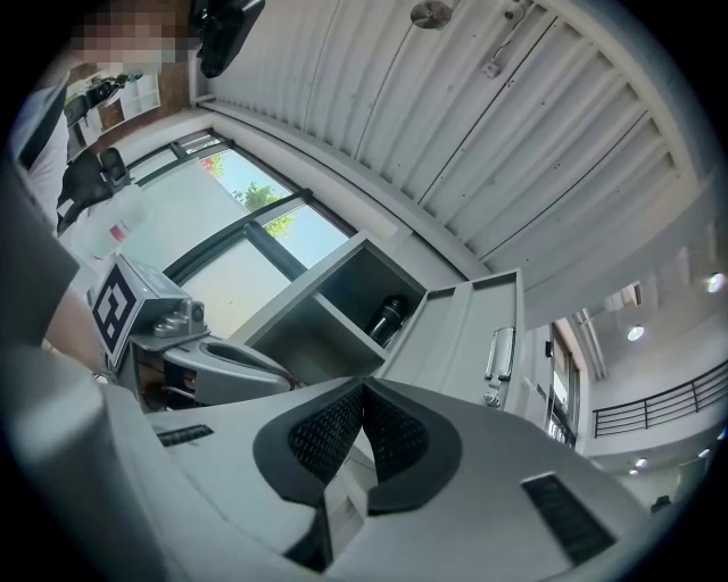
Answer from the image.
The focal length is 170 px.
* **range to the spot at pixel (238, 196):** 51 inches
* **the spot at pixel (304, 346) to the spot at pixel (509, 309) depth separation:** 17 inches
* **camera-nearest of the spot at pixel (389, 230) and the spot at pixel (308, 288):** The spot at pixel (308, 288)
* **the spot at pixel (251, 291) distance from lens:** 39 inches
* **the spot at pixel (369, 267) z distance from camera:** 21 inches
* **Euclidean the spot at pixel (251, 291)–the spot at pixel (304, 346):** 24 inches
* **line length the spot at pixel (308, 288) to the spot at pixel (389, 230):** 43 inches
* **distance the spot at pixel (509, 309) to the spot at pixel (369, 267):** 16 inches
